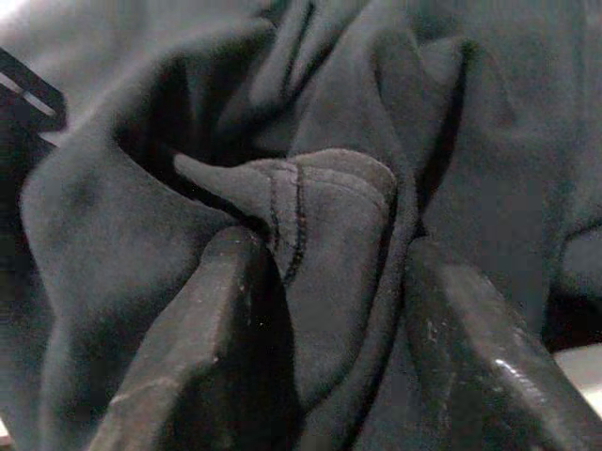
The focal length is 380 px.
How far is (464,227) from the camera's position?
0.11 metres

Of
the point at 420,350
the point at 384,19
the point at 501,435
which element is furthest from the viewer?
the point at 384,19

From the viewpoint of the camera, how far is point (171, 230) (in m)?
0.09

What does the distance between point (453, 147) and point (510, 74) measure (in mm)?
31

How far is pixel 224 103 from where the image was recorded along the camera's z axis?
116 millimetres

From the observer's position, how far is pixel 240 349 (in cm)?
6.3

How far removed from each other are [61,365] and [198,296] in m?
0.04

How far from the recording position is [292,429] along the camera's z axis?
0.259ft

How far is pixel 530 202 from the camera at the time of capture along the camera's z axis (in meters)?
0.11

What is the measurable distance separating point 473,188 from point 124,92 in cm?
9.9

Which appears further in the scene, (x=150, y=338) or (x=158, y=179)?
(x=158, y=179)

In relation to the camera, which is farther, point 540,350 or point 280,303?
point 280,303

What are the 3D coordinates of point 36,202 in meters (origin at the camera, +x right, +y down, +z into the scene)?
(-0.063, -0.006, 0.089)

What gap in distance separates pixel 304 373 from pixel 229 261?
0.095 feet

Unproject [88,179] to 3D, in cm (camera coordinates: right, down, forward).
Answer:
(-5.0, -1.1, 8.9)

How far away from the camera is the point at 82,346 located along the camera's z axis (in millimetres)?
85

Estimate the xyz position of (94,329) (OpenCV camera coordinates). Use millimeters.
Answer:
(-47, 23, 85)

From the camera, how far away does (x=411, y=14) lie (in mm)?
116

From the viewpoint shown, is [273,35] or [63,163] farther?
[273,35]

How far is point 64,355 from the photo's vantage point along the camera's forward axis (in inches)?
3.38

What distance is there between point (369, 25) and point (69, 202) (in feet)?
0.31

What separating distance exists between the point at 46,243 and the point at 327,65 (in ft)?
0.30

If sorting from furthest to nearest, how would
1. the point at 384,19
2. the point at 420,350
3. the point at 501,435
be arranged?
the point at 384,19 > the point at 420,350 > the point at 501,435
